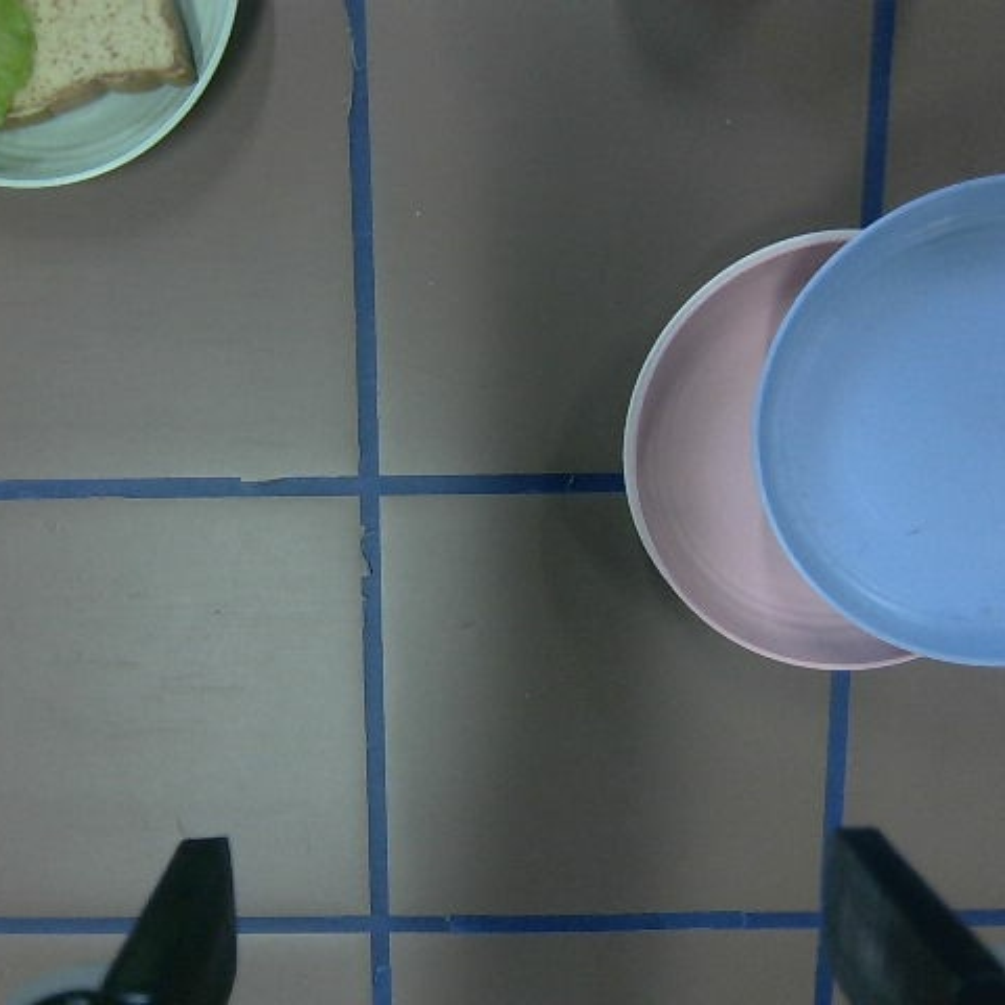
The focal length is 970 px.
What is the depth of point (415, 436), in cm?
48.2
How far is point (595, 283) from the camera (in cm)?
47.0
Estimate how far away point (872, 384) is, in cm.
46.8
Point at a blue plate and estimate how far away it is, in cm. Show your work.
Pixel: (932, 417)
Edges: (933, 193), (933, 654)
Apparent size = 654 − 193 = 461 px
Physical size ≈ 20.6 cm
Depth = focal length × physical size / apparent size = 970 × 20.6 / 461 = 43.3 cm
